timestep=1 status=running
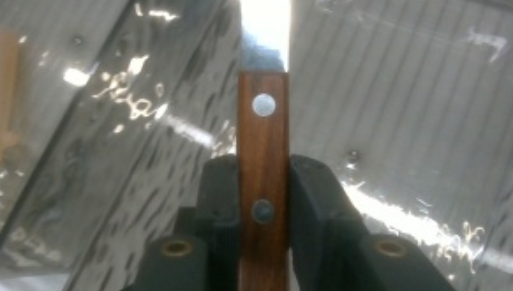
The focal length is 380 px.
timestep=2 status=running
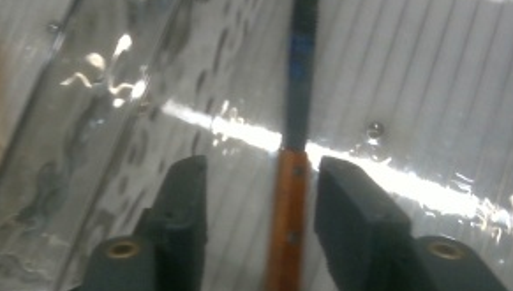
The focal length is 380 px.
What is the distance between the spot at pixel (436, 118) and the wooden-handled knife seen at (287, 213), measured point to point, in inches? Around 3.1 inches
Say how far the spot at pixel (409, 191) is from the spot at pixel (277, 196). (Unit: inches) Around 2.3 inches
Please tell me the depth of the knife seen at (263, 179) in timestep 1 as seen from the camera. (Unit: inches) Around 3.4 inches
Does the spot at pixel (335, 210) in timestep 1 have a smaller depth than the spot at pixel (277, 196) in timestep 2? Yes
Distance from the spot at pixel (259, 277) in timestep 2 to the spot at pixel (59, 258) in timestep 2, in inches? Around 3.6 inches
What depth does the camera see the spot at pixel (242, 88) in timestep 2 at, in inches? Around 7.7 inches
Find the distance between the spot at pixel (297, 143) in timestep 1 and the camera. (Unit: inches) Around 8.5 inches
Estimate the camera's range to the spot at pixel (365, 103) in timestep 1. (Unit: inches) Around 8.7 inches
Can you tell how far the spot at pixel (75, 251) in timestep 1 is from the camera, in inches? Around 7.6 inches
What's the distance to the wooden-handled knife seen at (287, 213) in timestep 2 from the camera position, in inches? Around 6.9 inches
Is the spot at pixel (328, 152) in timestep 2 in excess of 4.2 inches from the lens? Yes
